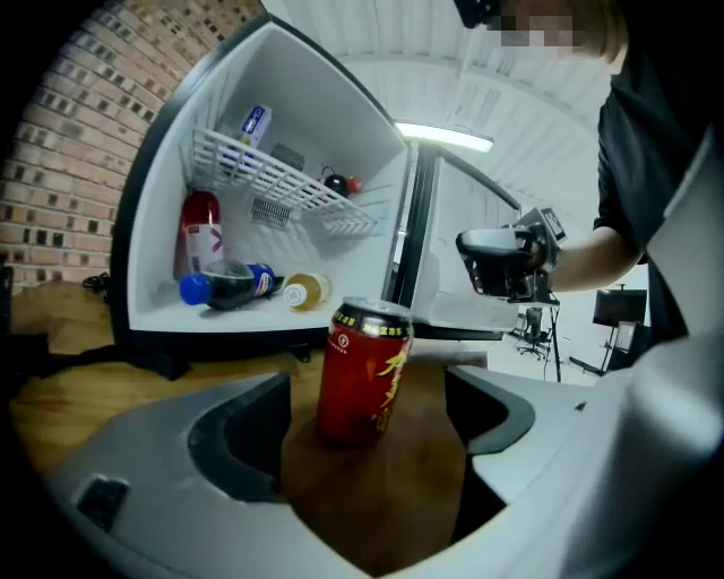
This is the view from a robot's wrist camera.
Prompt: Give me the range from the camera to point (368, 199). Report lengths in inches. A rough figure will do.
Response: 16 inches

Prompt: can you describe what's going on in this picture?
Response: a gripper is reaching toward a drink can in front of an open mini fridge with a few bottles and other items inside. a person in a dark top stands on the right holding up some kind of device. there's a brick-patterned wall on the left and a bright room with a ceiling light behind.

Prompt: Which is closer to the camera if you compare the can near (364, 368) and point (427, 276)?
Response: The can near (364, 368)

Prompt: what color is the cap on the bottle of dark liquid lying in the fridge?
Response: the cap is blue.

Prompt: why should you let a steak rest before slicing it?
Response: resting helps the meat hold on to its juices, so less runs out when you cut it.

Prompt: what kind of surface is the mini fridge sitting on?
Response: a wooden tabletop

